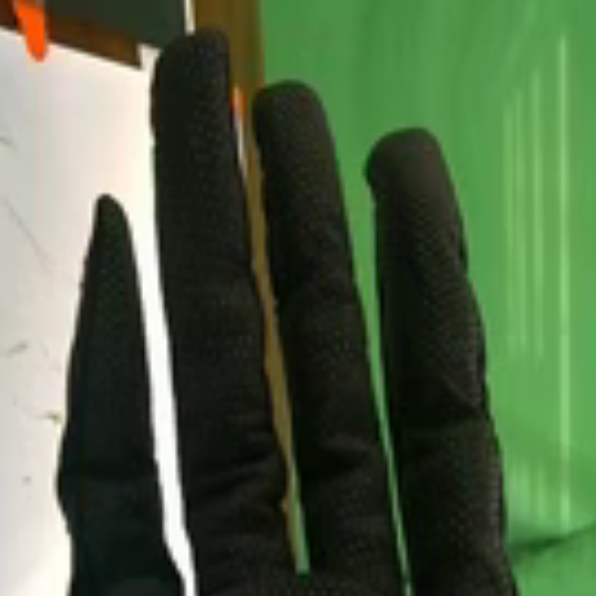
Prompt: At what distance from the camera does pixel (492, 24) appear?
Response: Around 45.5 inches

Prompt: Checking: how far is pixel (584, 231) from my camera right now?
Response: Around 44.4 inches

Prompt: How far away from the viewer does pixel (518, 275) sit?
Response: Around 46.2 inches

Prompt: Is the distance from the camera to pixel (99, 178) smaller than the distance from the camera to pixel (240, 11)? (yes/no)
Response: Yes

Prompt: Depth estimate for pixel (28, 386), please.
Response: Around 7.4 inches

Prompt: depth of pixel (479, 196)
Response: Around 46.7 inches

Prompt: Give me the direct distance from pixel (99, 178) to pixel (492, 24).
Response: Around 43.9 inches

